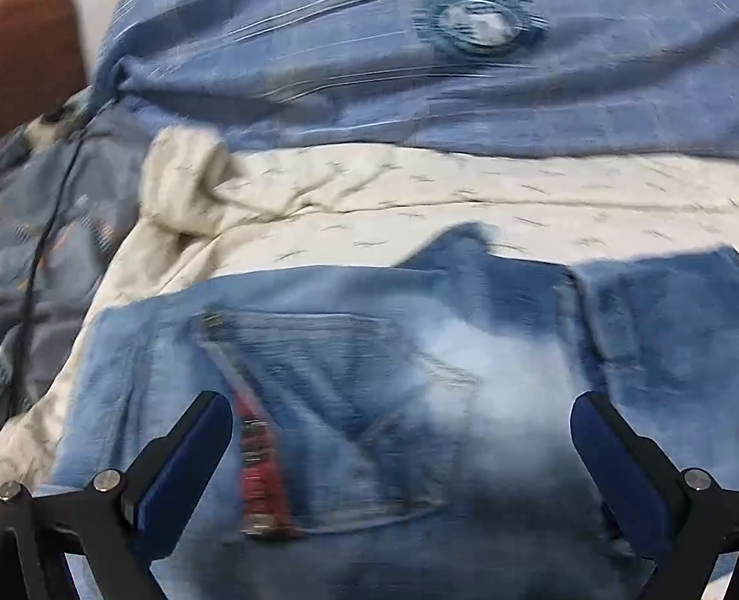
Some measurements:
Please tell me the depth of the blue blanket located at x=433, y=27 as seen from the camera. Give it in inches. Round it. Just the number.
15
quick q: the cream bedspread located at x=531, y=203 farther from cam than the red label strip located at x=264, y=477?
yes
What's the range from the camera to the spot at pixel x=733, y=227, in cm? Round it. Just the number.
26
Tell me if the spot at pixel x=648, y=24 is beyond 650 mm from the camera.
no
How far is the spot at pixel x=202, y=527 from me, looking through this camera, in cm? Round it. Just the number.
12
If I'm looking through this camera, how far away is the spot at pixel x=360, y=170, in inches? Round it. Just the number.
16
